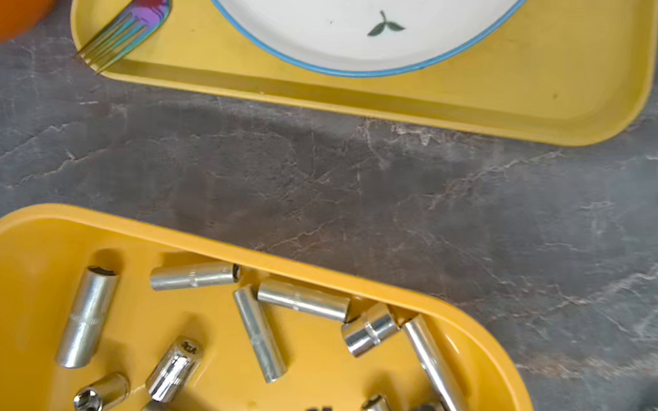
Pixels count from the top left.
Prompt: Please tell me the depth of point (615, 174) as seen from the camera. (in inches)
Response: About 7.9 in.

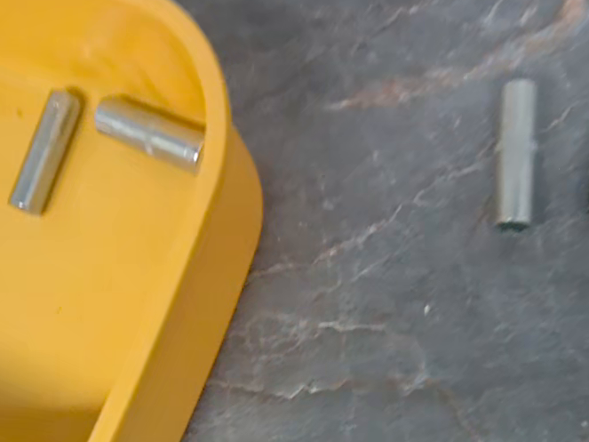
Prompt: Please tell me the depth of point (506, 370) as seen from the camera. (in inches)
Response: About 7.3 in.

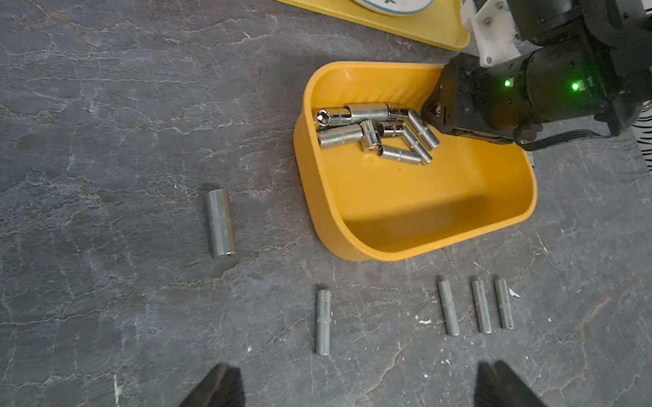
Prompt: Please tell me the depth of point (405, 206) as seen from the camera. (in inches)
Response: About 15.0 in.

